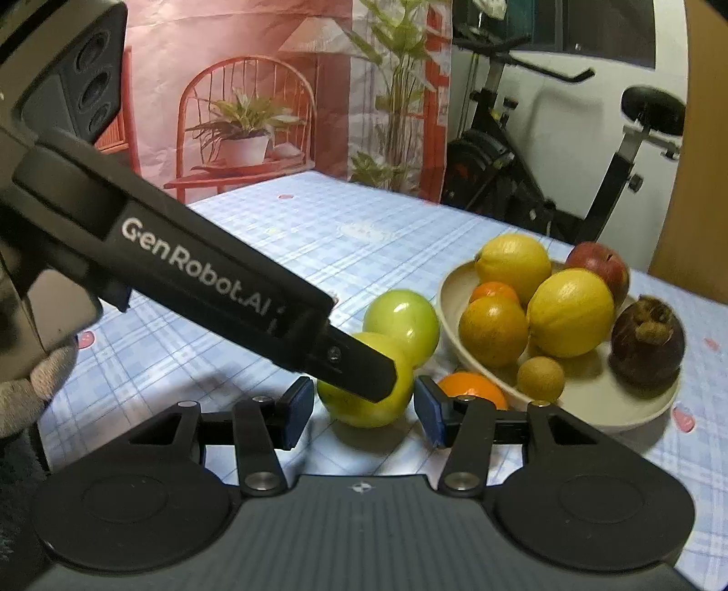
- what depth is the surface at x=190, y=386 at
(Unit: inches) Leave out the unit.
= 6.9
- Can you tell how far the surface at x=606, y=85 is from the camera in inches? Leave out the unit.
= 30.2
- Estimate the extra distance from the camera to the surface at x=380, y=143 compared with the surface at x=338, y=79. (Unit: inches) Leave out the unit.
= 6.7
- Report the depth value at the surface at x=186, y=169. (Unit: inches) Leave out the unit.
= 32.1
- Camera-wise, the surface at x=411, y=170 or the surface at x=418, y=306, which is closer?
= surface at x=418, y=306
- Length of the straight line joining the surface at x=338, y=79 and the surface at x=380, y=143 in inches? Leave out the unit.
= 10.2
